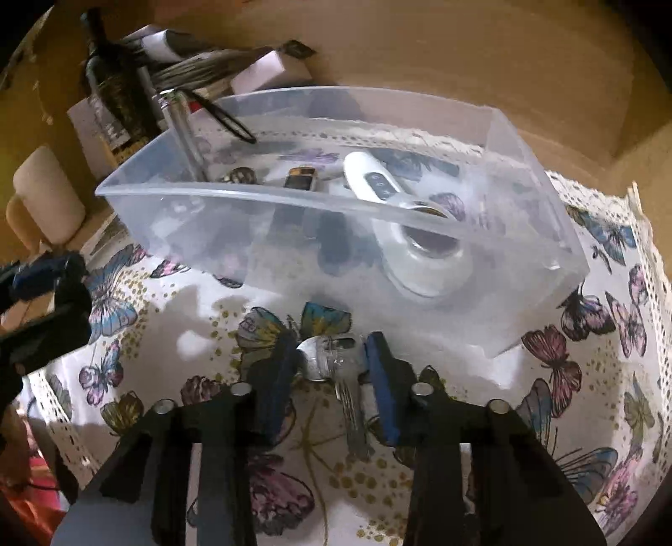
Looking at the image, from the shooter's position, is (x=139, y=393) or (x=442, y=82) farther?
(x=442, y=82)

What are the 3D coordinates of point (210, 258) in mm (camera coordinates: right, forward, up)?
(-69, 139, 12)

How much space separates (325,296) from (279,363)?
4.6 centimetres

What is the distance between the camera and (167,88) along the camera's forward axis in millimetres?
204

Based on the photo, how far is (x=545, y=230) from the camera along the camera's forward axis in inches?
2.94

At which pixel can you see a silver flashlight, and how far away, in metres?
[180, 126], 0.137 metres

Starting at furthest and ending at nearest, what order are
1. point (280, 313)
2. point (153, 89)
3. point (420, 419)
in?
point (153, 89), point (280, 313), point (420, 419)

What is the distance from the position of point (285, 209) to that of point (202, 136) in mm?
270

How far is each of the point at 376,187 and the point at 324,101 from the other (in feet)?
0.35

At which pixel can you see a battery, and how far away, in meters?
(300,179), 0.188 meters

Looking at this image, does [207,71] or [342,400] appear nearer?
[342,400]

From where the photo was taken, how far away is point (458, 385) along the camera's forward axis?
0.347 feet

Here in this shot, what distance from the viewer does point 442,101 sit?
151 mm

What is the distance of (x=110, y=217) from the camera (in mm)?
230

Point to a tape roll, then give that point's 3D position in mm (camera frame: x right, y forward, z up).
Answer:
(429, 259), at (32, 79, 6)

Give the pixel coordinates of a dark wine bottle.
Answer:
(114,84)

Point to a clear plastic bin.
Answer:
(138, 198)

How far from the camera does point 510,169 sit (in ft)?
0.39

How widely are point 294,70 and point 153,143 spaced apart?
18.4cm

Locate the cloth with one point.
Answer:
[589,399]

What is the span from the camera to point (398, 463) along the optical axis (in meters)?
0.09

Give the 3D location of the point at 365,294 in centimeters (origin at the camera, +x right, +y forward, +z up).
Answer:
(1.6, 11.2, -0.7)

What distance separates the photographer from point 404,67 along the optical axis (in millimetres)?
221
